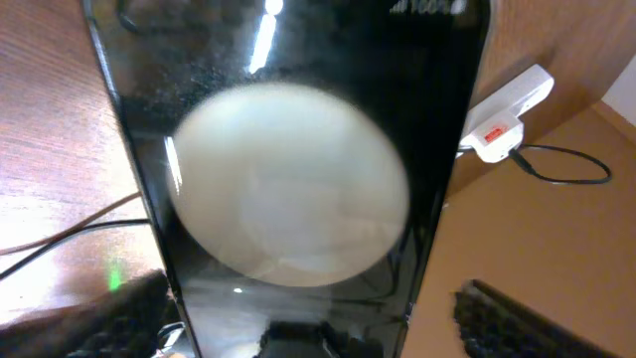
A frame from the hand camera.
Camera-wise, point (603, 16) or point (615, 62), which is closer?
point (603, 16)

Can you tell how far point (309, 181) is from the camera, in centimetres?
7.3 cm

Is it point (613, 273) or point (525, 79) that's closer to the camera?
point (525, 79)

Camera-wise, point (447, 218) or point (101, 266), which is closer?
point (101, 266)

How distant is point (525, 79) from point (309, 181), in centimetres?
37.7 cm

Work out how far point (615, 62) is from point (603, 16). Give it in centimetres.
22.0 cm

